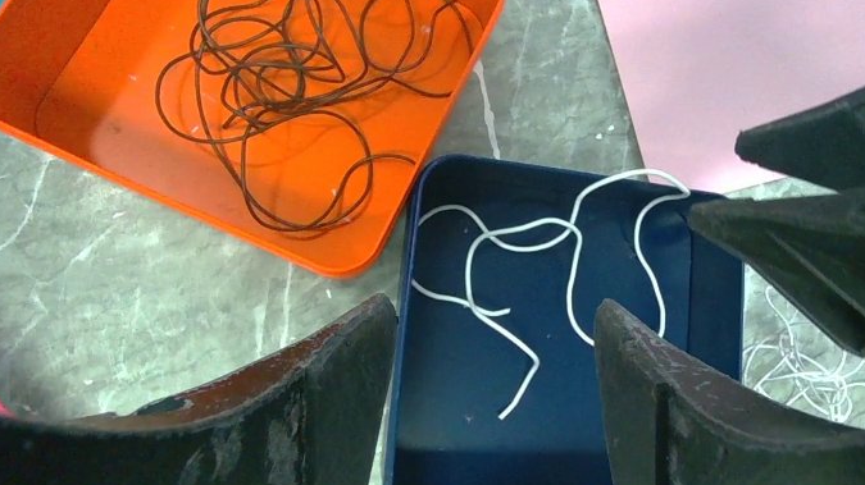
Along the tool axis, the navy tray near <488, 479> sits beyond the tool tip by 11mm.
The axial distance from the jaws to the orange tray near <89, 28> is 181mm.
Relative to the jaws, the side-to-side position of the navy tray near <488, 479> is 10mm to the left.
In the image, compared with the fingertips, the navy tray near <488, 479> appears lower.
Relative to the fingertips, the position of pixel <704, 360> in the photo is lower.
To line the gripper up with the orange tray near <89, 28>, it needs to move 217mm to the left.
